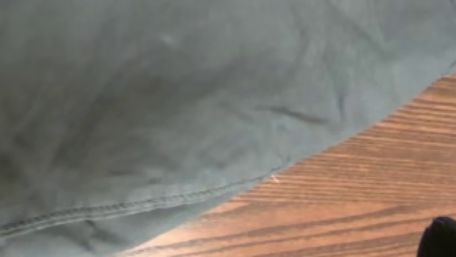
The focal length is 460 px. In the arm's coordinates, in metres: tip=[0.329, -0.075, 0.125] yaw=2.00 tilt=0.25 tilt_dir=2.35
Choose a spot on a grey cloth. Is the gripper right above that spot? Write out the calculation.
Grey cloth: pixel (93, 6)
Going straight down, the gripper lands at: (136, 38)
Gap right in the picture ≈ -0.019 m
Gap up in the picture ≈ 0.016 m
Picture right, in the arm's axes = (cos(yaw), sin(yaw)) = (cos(2.00), sin(2.00)) = (-0.416, 0.909)
Picture up, in the arm's axes = (-sin(yaw), cos(yaw)) = (-0.909, -0.416)
Move = gap right × picture right + gap up × picture up = -0.019 × (-0.416, 0.909) + 0.016 × (-0.909, -0.416) = (-0.007, -0.024) m
Goal = tip + move = (0.329, -0.075) + (-0.007, -0.024) = (0.322, -0.099) m
Distance to move = √((-0.007)² + (-0.024)²) = 0.025 m
Lined up (within 0.02 m)? 0.025 ≥ 0.02, so no
